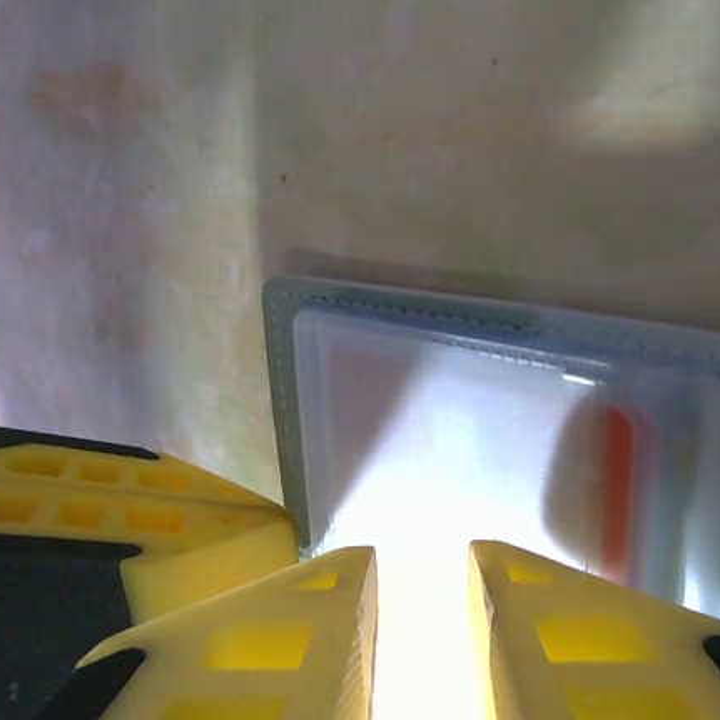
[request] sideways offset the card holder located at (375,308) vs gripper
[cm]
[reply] left 0.8 cm
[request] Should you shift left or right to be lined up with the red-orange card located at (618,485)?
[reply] right
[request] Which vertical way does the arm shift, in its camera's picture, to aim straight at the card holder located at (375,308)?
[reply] up
